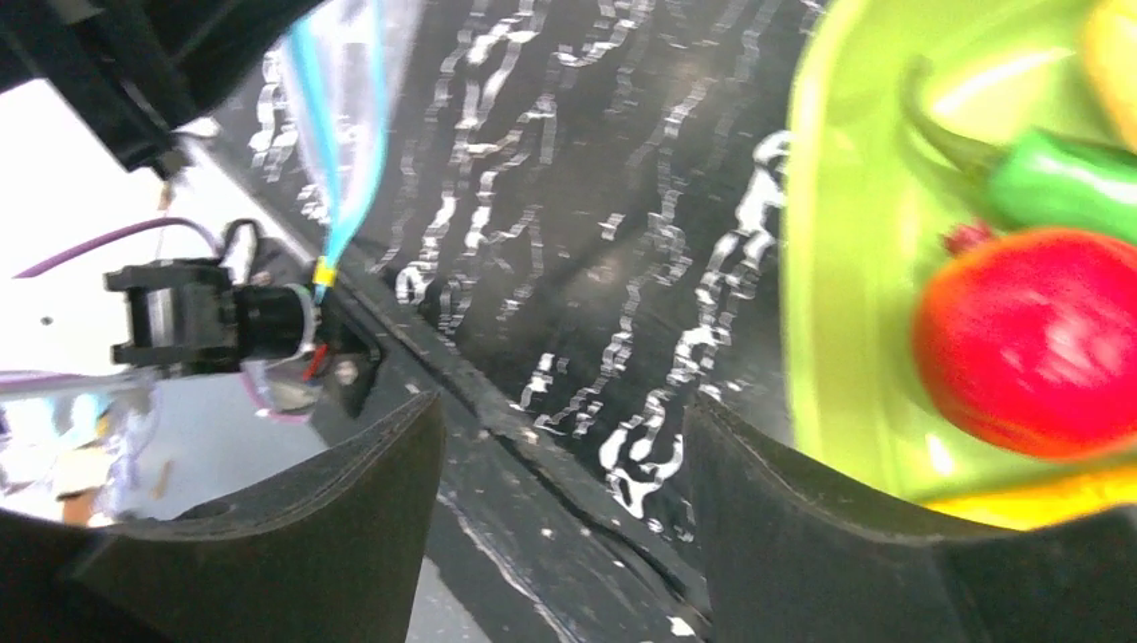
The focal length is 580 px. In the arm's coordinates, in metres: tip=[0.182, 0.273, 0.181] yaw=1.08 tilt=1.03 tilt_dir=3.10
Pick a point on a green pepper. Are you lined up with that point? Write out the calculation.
Green pepper: at (1059, 181)
Spot straight below the gripper: (762, 367)
Offset right in the image: about 0.111 m
Offset up in the image: about 0.067 m
Image right, in the arm's axes = (cos(yaw), sin(yaw)) = (cos(1.08), sin(1.08)) = (0.471, 0.882)
Image up, in the arm's axes = (-sin(yaw), cos(yaw)) = (-0.882, 0.471)
Move = offset right * image right + offset up * image up = 0.111 * (0.471, 0.882) + 0.067 * (-0.882, 0.471) = (-0.007, 0.129) m
New position = tip + move = (0.182, 0.273) + (-0.007, 0.129) = (0.175, 0.402) m
Length of the move = sqrt((-0.007)^2 + 0.129^2) = 0.129 m
Lined up (within 0.02 m)? 0.129 >= 0.02, so no
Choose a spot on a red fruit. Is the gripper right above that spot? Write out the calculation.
Red fruit: at (1026, 342)
Spot straight below the gripper: (762, 367)
Offset right in the image: about 0.100 m
Offset up in the image: about 0.014 m
Image right, in the arm's axes = (cos(yaw), sin(yaw)) = (cos(1.08), sin(1.08)) = (0.471, 0.882)
Image up, in the arm's axes = (-sin(yaw), cos(yaw)) = (-0.882, 0.471)
Move = offset right * image right + offset up * image up = 0.100 * (0.471, 0.882) + 0.014 * (-0.882, 0.471) = (0.035, 0.095) m
New position = tip + move = (0.182, 0.273) + (0.035, 0.095) = (0.217, 0.368) m
Length of the move = sqrt(0.035^2 + 0.095^2) = 0.101 m
Lined up (within 0.02 m)? 0.101 >= 0.02, so no
